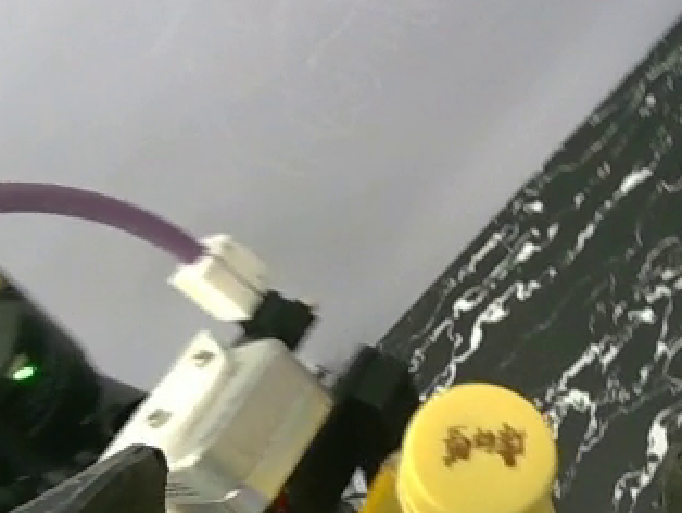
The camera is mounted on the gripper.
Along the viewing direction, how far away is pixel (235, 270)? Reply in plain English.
Pixel (235, 270) has a depth from the camera of 22.6 cm.

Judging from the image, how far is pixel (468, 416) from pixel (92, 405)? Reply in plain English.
From pixel (468, 416) to pixel (92, 405) it is 15.5 cm.

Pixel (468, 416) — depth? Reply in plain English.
The camera's distance to pixel (468, 416) comes out to 16.8 cm.

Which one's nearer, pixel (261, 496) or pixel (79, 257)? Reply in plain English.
For pixel (261, 496) versus pixel (79, 257), closer to the camera is pixel (261, 496).

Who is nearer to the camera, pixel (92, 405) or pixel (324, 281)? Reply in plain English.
Of pixel (324, 281) and pixel (92, 405), the one nearer the lens is pixel (92, 405).

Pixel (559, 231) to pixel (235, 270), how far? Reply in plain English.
The distance from pixel (559, 231) to pixel (235, 270) is 54.3 cm.

